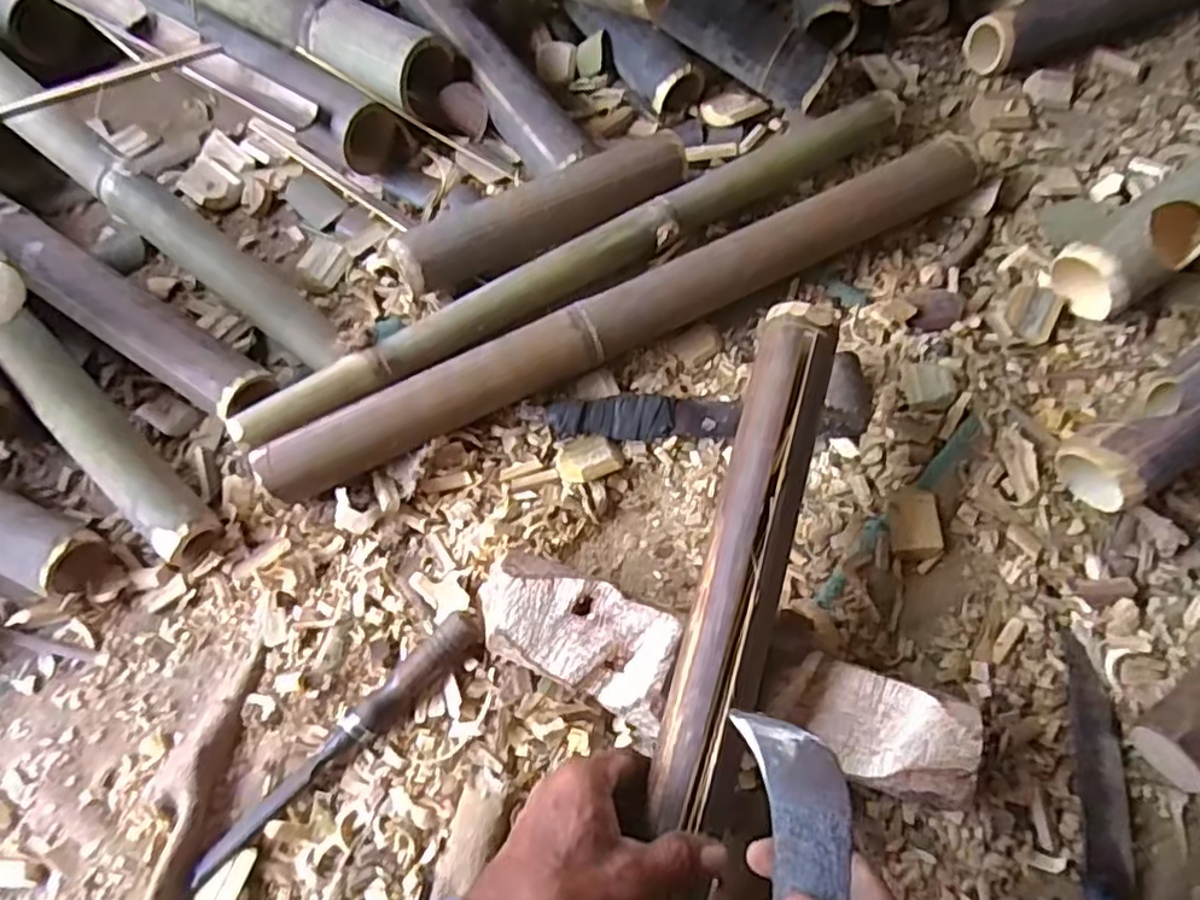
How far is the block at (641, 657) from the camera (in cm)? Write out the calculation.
Endpoints: (482, 614), (981, 759)
Physical size: about 35.6 cm
Apparent size = sqrt((981 - 482)^2 + (759 - 614)^2) = 520 px
Focal length: about 720 px
Distance = focal length * physical size / apparent size = 720 * 35.6 / 520 = 49.3 cm
